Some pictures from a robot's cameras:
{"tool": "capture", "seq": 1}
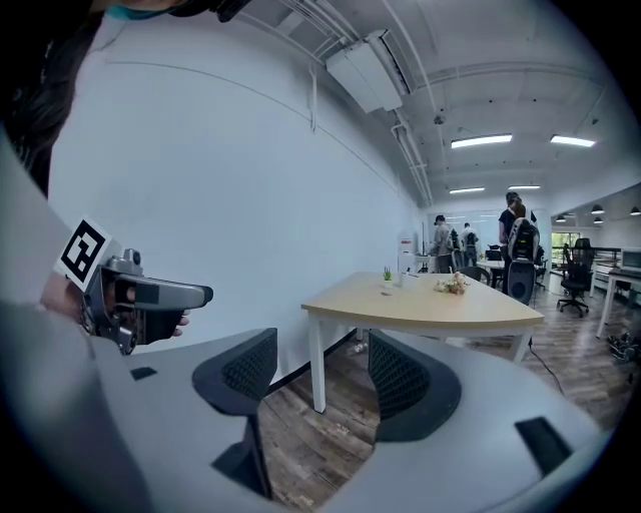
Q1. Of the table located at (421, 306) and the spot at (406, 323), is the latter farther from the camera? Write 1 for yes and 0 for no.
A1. 0

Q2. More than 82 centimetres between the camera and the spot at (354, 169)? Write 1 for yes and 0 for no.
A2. 1

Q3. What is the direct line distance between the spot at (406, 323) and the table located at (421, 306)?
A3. 15.4 centimetres

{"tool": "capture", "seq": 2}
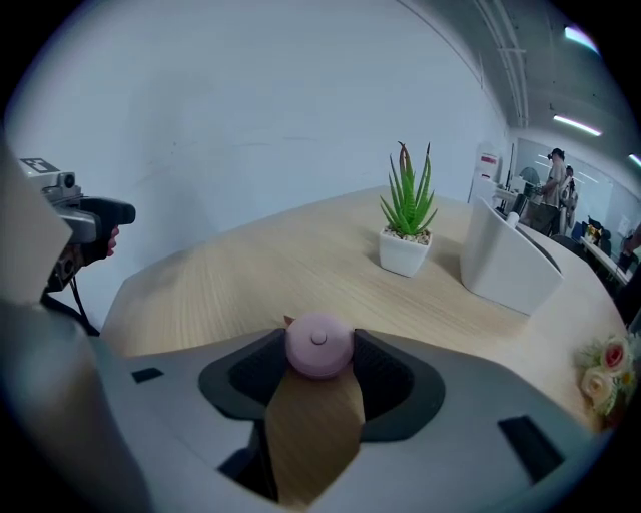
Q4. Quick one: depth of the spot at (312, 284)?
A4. 16.6 centimetres

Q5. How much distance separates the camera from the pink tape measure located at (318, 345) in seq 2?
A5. 9.6 centimetres

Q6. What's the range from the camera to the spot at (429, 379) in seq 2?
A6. 3.8 centimetres

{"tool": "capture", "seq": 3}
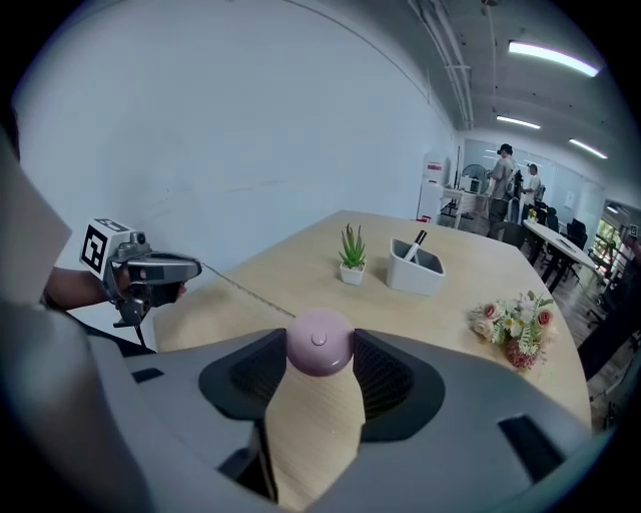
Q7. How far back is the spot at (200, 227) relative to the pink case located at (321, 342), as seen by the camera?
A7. 40.8 centimetres

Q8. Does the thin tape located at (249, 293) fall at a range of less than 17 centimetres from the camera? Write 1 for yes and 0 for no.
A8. 0

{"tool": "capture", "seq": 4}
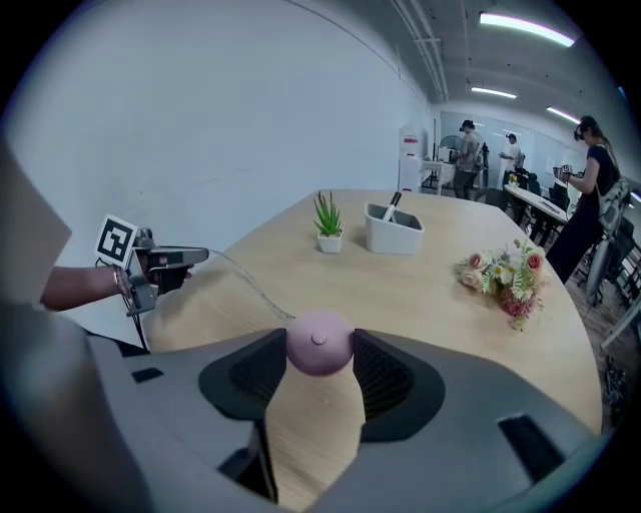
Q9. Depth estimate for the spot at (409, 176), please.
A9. 201.4 centimetres

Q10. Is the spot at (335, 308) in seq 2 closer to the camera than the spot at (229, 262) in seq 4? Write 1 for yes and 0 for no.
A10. 1

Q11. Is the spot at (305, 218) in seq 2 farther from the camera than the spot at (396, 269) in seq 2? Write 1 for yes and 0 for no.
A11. 1

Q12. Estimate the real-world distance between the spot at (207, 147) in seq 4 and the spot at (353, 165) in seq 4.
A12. 106.7 centimetres

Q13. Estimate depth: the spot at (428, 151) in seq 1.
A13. 304.0 centimetres

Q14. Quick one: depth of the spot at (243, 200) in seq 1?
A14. 75.9 centimetres

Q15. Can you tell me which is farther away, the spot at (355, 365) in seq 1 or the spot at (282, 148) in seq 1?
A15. The spot at (355, 365) in seq 1

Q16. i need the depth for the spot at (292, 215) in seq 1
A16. 100.9 centimetres

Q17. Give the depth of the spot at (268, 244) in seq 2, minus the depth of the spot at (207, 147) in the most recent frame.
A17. -19.3 centimetres

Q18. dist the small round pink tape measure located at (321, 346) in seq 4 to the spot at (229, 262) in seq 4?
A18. 38.4 centimetres

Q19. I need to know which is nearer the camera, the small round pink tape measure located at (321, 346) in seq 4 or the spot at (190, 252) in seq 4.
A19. The small round pink tape measure located at (321, 346) in seq 4

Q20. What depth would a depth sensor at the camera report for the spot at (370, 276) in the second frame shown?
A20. 16.9 centimetres

